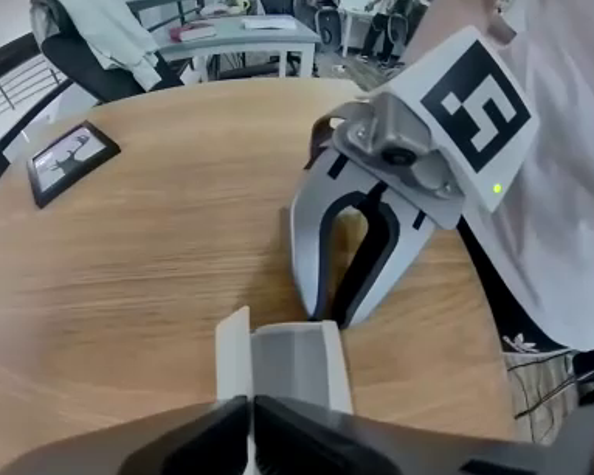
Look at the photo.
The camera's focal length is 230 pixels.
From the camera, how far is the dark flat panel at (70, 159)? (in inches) 11.4
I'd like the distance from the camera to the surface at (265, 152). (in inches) 12.7
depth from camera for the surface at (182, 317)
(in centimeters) 17.9
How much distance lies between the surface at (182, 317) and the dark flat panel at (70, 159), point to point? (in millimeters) 379
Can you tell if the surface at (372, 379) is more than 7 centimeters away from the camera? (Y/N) Y
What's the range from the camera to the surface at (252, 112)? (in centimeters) 39.3
